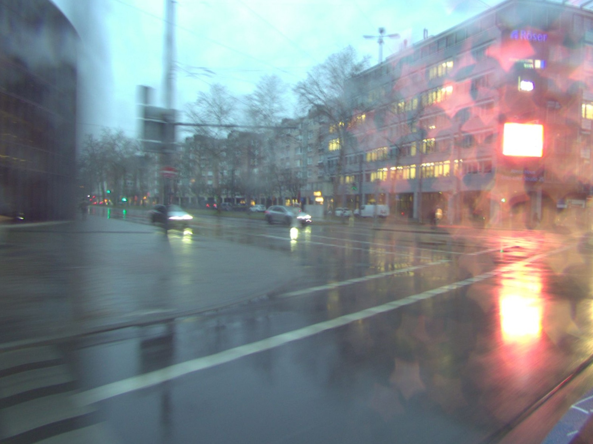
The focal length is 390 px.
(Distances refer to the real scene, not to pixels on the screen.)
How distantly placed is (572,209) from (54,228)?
181 ft

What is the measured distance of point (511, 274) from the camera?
9829 millimetres

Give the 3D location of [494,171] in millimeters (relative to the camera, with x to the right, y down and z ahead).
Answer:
(22446, -5606, 46629)

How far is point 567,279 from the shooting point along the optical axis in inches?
365

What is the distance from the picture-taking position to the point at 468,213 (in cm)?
5481

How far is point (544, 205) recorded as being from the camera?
47289 millimetres

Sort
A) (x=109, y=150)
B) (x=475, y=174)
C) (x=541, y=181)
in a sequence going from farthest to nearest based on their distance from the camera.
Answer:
1. (x=109, y=150)
2. (x=475, y=174)
3. (x=541, y=181)

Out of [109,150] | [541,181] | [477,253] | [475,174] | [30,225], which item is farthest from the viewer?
[109,150]

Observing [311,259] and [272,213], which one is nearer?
[311,259]

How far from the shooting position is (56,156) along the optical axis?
2136cm

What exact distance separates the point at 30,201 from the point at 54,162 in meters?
3.19

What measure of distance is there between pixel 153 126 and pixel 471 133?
42.0m

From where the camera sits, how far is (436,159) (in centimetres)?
5411

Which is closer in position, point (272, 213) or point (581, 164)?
point (272, 213)

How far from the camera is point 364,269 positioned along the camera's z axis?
410 inches

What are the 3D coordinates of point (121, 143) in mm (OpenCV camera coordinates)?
(-33829, -14597, 73168)

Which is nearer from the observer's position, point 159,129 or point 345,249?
point 345,249

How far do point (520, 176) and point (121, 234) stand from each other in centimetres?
4295

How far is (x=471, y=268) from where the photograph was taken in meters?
10.8

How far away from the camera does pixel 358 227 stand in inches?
1066

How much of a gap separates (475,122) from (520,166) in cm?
740

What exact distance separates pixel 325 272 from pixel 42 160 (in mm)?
17929

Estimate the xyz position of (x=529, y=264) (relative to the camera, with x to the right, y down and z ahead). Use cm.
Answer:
(665, 117, 1186)
